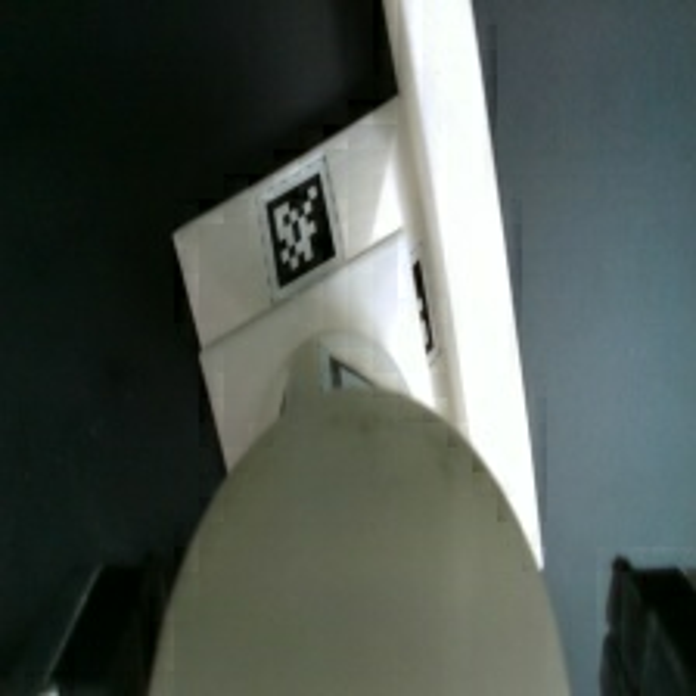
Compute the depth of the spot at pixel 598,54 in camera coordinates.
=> Maybe 18.9 cm.
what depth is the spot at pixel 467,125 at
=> The camera is 15.8 cm from the spot at pixel 467,125.
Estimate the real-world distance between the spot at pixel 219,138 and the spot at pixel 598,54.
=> Just about 14.5 cm.
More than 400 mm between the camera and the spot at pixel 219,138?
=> No
